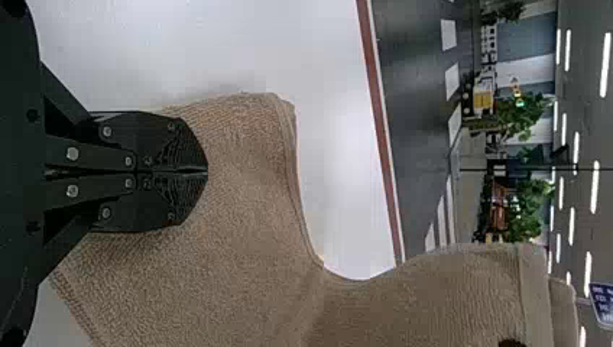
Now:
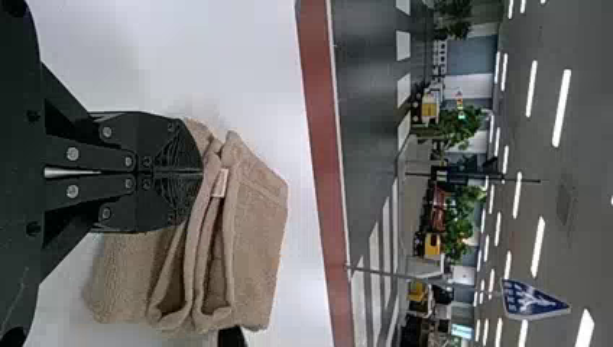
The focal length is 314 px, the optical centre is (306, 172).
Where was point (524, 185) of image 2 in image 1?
[601, 175]
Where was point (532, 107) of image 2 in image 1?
[608, 84]
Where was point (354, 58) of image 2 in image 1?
[399, 52]
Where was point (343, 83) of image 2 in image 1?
[388, 77]
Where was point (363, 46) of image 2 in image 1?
[407, 38]
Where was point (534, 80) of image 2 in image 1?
[608, 54]
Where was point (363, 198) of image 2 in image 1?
[416, 198]
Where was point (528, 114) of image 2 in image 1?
[603, 93]
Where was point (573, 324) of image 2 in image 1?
out of view
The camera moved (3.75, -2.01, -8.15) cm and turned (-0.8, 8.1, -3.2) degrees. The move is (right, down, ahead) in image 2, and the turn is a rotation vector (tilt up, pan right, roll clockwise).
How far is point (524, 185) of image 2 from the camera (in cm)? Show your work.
Match in image 1: (601, 175)
Lens distortion: small
Corrected for the turn = (601, 175) rotated by (0.8, -8.1, 3.2) degrees = (526, 184)
Parallax in x = 526 - 524 = 2 px, too small to triangulate
Depth ≈ 749.4 cm
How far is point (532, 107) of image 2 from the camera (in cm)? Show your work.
Match in image 1: (608, 84)
Lens distortion: small
Corrected for the turn = (608, 84) rotated by (0.8, -8.1, 3.2) degrees = (537, 103)
Parallax in x = 537 - 532 = 5 px, too small to triangulate
Depth ≈ 701.3 cm
